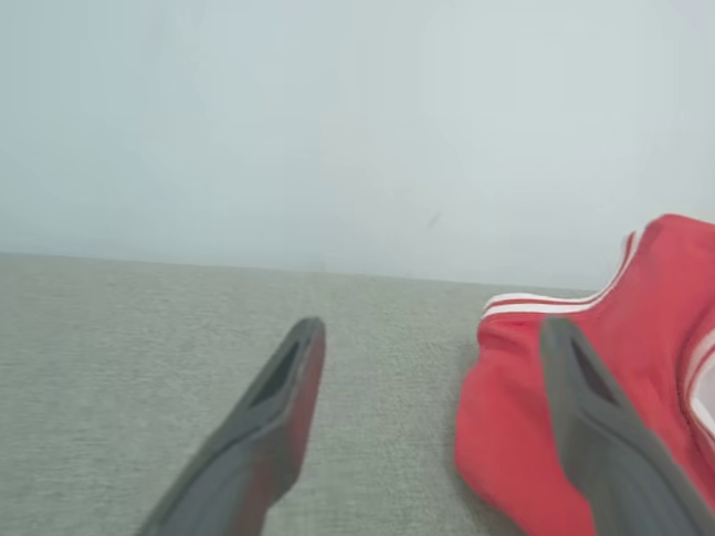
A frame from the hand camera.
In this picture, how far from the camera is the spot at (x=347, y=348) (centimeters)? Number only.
32.8

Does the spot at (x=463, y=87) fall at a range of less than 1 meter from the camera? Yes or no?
yes

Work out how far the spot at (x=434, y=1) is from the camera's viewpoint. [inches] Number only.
20.0

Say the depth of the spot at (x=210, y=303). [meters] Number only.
0.357

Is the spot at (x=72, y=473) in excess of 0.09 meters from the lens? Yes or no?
yes

